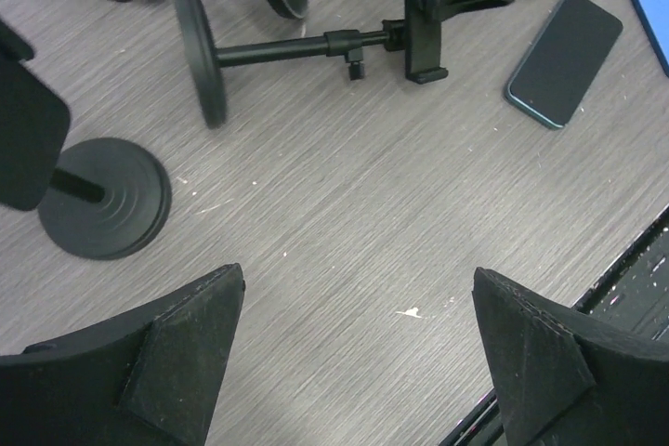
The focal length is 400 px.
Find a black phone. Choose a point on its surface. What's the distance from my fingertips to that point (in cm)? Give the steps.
Where the fingertips would meet: at (354, 273), depth ≈ 14.9 cm
Black phone: at (550, 81), depth ≈ 40.2 cm
Forward = object depth - fingertip depth = 40.2 - 14.9 = 25.3 cm
Right of the fingertips ≈ 19.2 cm
Down from the fingertips ≈ -16.2 cm
Straight-line distance = sqrt(forward^2 + right^2 + down^2) = sqrt(25.3^2 + 19.2^2 + (-16.2)^2) = 35.7 cm
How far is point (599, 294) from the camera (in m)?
0.38
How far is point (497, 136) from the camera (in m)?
0.40
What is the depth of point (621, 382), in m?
0.06
